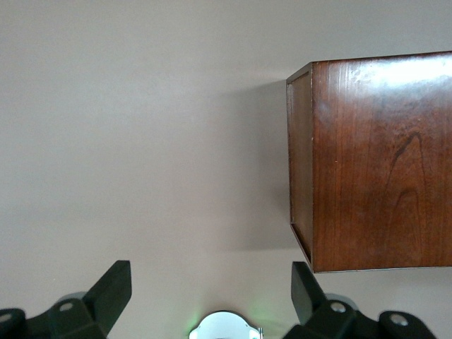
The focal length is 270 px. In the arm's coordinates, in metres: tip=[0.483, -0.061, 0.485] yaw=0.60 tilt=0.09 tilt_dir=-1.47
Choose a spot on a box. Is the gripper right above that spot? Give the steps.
Box: pixel (381, 162)
Going straight down, the gripper lands at: (232, 164)
Error right in the picture ≈ 0.239 m
Error up in the picture ≈ 0.028 m
Picture right, in the arm's axes = (cos(yaw), sin(yaw)) = (cos(0.60), sin(0.60)) = (0.825, 0.565)
Picture up, in the arm's axes = (-sin(yaw), cos(yaw)) = (-0.565, 0.825)
Move = error right · picture right + error up · picture up = 0.239 · (0.825, 0.565) + 0.028 · (-0.565, 0.825) = (0.181, 0.158) m
New position = tip + move = (0.483, -0.061) + (0.181, 0.158) = (0.664, 0.097) m
Distance to move = √(0.181² + 0.158²) = 0.240 m
Lined up (within 0.02 m)? 0.240 ≥ 0.02, so no
